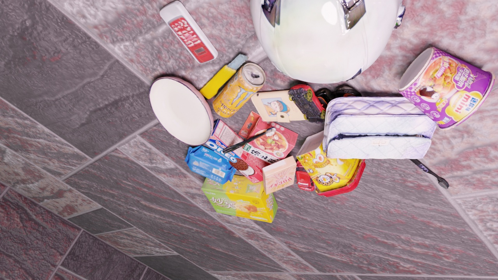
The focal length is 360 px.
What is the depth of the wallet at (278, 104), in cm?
78.8
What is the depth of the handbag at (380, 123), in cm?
68.2
